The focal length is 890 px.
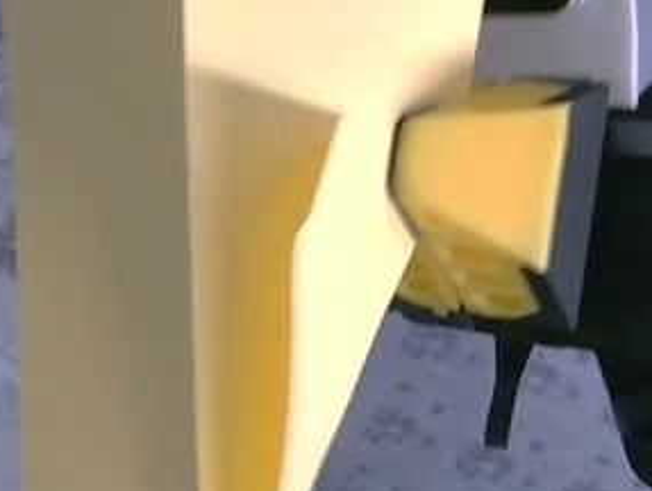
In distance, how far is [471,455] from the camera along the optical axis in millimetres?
776

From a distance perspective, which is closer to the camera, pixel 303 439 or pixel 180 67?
pixel 180 67

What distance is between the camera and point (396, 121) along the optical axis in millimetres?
177

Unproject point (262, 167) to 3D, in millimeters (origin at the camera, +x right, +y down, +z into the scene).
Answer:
(-10, -12, 138)

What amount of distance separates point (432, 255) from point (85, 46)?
9.3cm

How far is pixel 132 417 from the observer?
143 millimetres

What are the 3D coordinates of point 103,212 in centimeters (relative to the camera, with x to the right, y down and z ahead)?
(-3.5, -0.5, 13.8)

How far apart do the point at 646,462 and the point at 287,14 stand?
0.249 meters

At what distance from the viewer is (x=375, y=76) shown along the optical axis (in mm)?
166

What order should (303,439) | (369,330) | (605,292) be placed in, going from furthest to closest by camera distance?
(605,292) > (369,330) > (303,439)

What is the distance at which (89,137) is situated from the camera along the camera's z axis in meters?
0.137

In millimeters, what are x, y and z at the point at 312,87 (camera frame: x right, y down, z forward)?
(-2, -26, 148)

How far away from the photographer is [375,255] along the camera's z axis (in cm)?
17.3

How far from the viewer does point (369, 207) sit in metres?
0.168

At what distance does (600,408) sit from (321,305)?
0.646 m

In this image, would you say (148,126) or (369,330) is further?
(369,330)

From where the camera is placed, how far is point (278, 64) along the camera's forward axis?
0.459ft

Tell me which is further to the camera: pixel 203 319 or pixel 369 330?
pixel 369 330

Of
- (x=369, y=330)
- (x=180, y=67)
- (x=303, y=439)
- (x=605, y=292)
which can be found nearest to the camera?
(x=180, y=67)

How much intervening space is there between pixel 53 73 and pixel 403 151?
0.069 metres

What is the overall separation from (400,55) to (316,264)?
0.162 ft

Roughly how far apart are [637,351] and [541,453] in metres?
0.566

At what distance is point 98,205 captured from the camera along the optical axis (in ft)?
0.455
